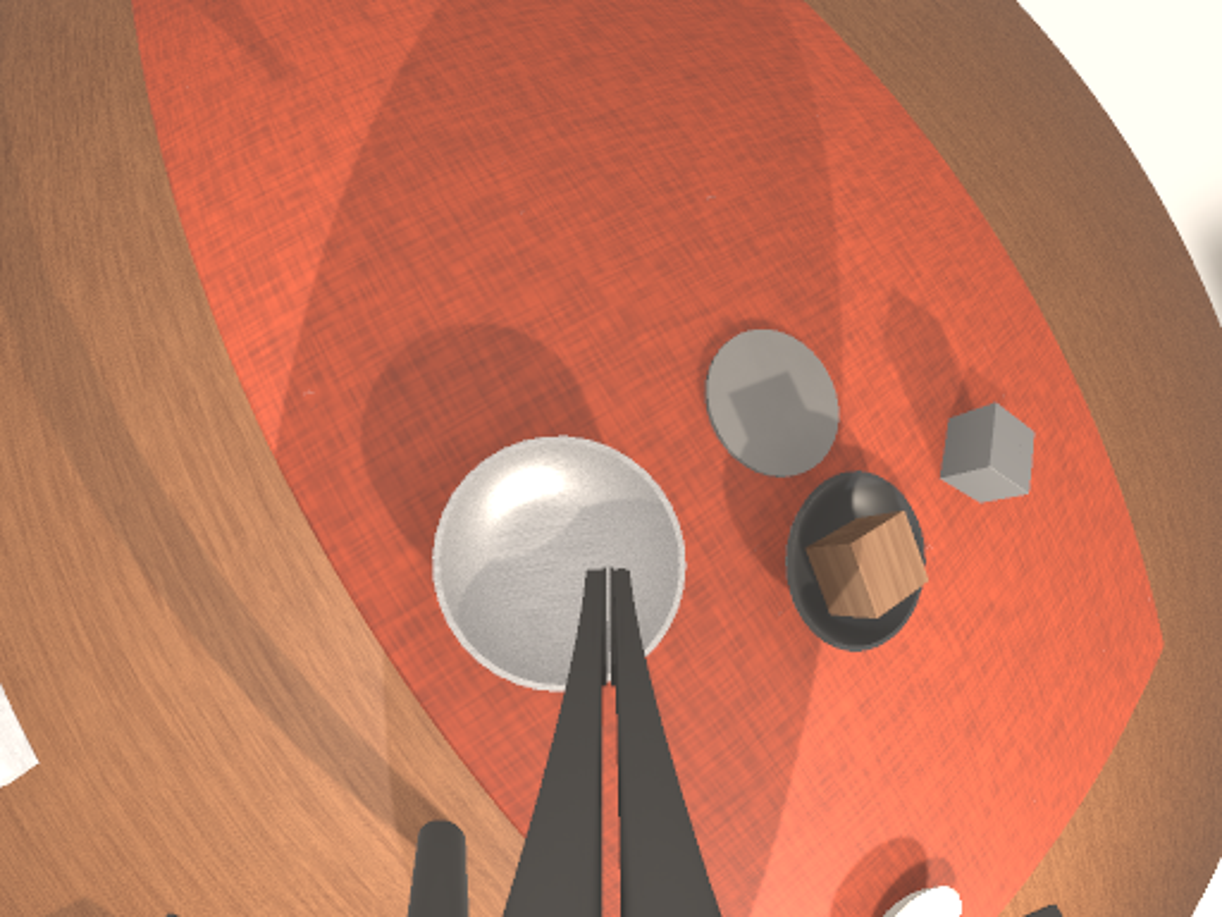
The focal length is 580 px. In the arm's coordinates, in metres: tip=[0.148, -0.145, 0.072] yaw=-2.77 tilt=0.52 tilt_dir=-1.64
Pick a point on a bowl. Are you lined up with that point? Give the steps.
Bowl: pixel (545, 548)
Where the gripper would land: (539, 572)
Gap right in the picture: about 0.003 m
Gap up in the picture: about 0.012 m
Picture right, in the arm's axes = (cos(yaw), sin(yaw)) = (cos(-2.77), sin(-2.77)) = (-0.932, -0.363)
Picture up, in the arm's axes = (-sin(yaw), cos(yaw)) = (0.363, -0.932)
Move = gap right * picture right + gap up * picture up = 0.003 * (-0.932, -0.363) + 0.012 * (0.363, -0.932) = (0.002, -0.012) m
New position = tip + move = (0.148, -0.145) + (0.002, -0.012) = (0.150, -0.157) m
Length of the move = sqrt(0.002^2 + (-0.012)^2) = 0.012 m
Lined up (within 0.02 m)? 0.012 < 0.02, so yes
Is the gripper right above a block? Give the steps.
Block: pixel (867, 564)
Where the gripper would land: (539, 572)
Gap right in the picture: about 0.158 m
Gap up in the picture: about -0.002 m
Picture right, in the arm's axes = (cos(yaw), sin(yaw)) = (cos(-2.77), sin(-2.77)) = (-0.932, -0.363)
Picture up, in the arm's axes = (-sin(yaw), cos(yaw)) = (0.363, -0.932)
Move = gap right * picture right + gap up * picture up = 0.158 * (-0.932, -0.363) + (-0.002) * (0.363, -0.932) = (-0.148, -0.055) m
New position = tip + move = (0.148, -0.145) + (-0.148, -0.055) = (0.000, -0.200) m
Length of the move = sqrt((-0.148)^2 + (-0.055)^2) = 0.158 m
Lined up (within 0.02 m)? 0.158 >= 0.02, so no
